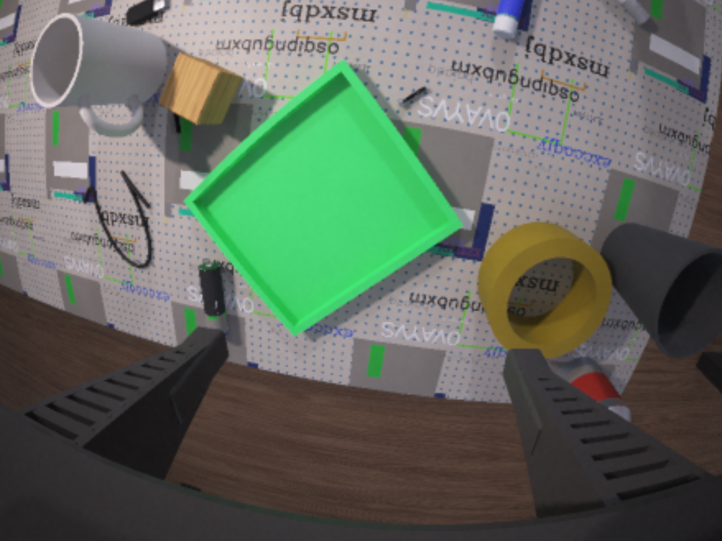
Measure how far the tray seen at 321,201 and the cup seen at 689,296 are from each other. [mm] Roughly is fine. Say it as you would aloud. three hundred nineteen millimetres
Estimate how far from the lens the mug seen at 101,69 is. [mm] Roughly is fine. Say it as you would aloud. one hundred ninety-five millimetres
Estimate the camera's range to the tray seen at 321,201. [mm] Roughly is fine. Say it as you would aloud. two hundred ninety-five millimetres
